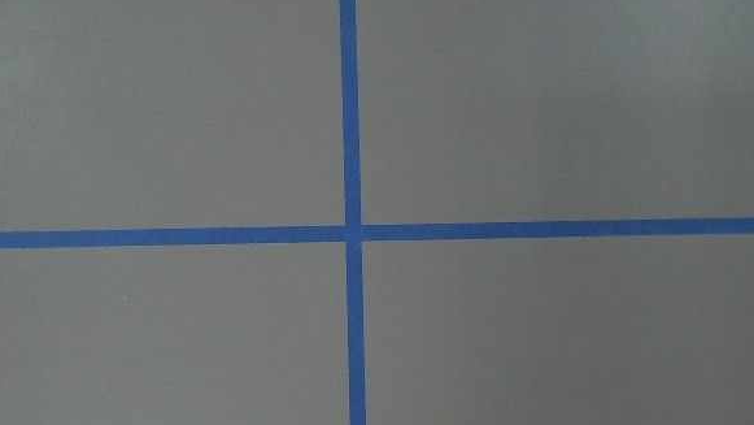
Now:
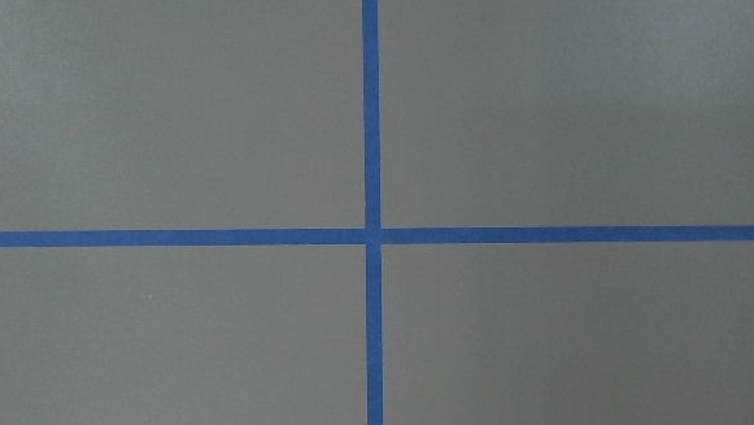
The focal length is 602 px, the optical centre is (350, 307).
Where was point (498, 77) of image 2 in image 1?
[481, 67]
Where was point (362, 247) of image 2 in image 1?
[342, 244]
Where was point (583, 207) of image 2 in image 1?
[568, 201]
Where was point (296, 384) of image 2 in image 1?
[276, 385]
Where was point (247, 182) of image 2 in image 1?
[223, 179]
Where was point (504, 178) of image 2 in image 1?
[487, 172]
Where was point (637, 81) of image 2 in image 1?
[624, 70]
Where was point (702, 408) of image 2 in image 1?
[691, 405]
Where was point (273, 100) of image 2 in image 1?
[248, 94]
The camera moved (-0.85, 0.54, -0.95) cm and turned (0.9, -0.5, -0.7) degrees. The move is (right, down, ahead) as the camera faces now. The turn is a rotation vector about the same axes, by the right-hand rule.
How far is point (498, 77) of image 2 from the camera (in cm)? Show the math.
Match in image 1: (481, 67)
Lens distortion: small
Without the rotation = (481, 67) rotated by (-0.9, 0.5, 0.7) degrees = (489, 79)
Disparity in x = 489 - 498 = -9 px, too small to triangulate
Estimated depth ≈ 38.0 cm
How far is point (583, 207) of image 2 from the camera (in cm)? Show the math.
Match in image 1: (568, 201)
Lens distortion: small
Without the rotation = (568, 201) rotated by (-0.9, 0.5, 0.7) degrees = (575, 213)
Disparity in x = 575 - 583 = -8 px, too small to triangulate
Estimated depth ≈ 38.1 cm
